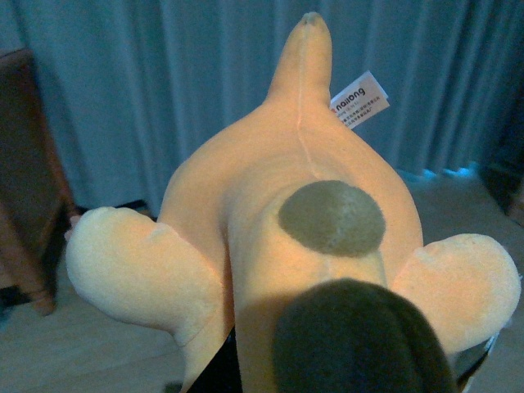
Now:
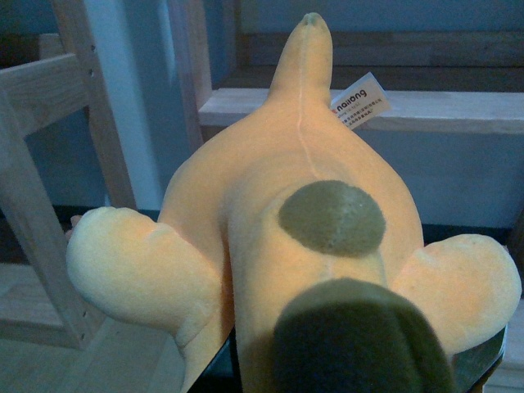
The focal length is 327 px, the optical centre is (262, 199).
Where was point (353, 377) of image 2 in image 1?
on the gripper
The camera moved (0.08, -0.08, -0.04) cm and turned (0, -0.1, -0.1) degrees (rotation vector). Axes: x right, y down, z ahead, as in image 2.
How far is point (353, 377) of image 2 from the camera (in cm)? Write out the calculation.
In image 1: it moves with the camera, so can't triangulate
Estimated depth ≈ 4.5 cm
